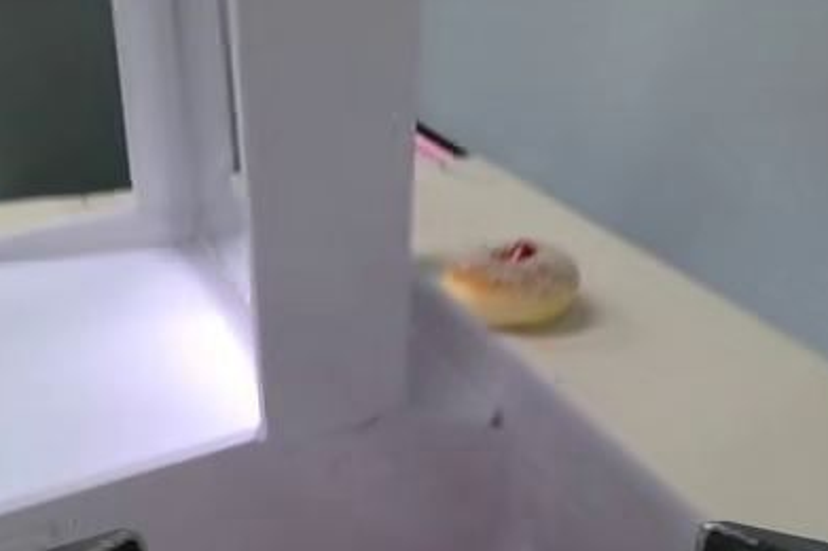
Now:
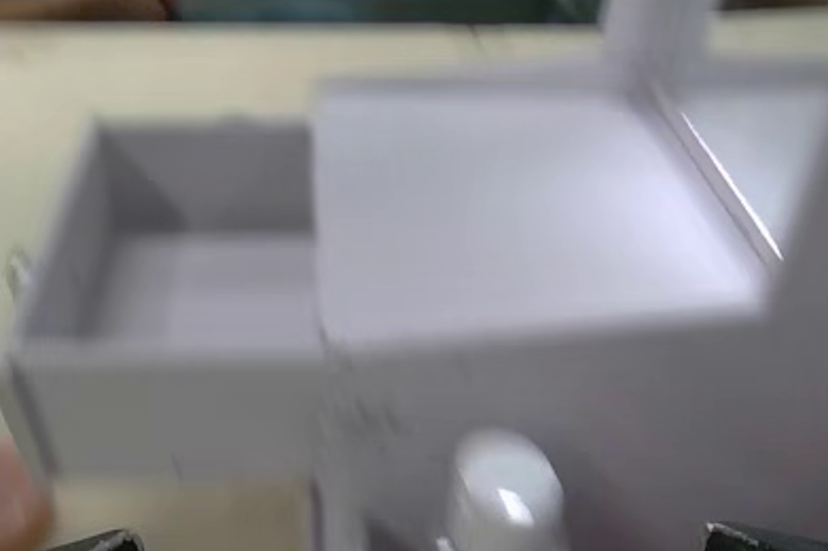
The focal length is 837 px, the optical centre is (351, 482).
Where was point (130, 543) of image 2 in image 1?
on the gripper
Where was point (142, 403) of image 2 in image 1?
out of view
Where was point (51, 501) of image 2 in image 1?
out of view
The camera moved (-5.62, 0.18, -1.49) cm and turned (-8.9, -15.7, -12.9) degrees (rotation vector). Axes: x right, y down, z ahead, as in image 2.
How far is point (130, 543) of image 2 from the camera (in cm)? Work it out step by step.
Same point in image 1: it moves with the camera, so can't triangulate
Depth: about 9.9 cm
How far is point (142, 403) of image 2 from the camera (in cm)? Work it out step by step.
Same point in image 1: out of view, so can't triangulate
Depth: about 22.9 cm
